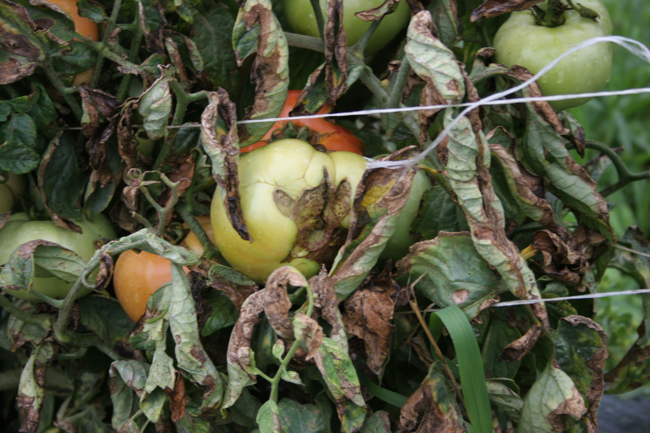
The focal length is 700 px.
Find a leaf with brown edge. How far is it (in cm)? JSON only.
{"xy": [371, 223], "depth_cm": 35.0}
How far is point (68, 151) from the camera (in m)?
0.401
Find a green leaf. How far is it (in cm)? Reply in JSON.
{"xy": [192, 339], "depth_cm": 34.9}
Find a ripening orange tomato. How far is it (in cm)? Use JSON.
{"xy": [316, 125], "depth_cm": 41.1}
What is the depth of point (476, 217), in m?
0.341
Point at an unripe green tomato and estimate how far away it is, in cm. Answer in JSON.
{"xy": [265, 211], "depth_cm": 35.5}
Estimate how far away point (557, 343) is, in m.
0.364
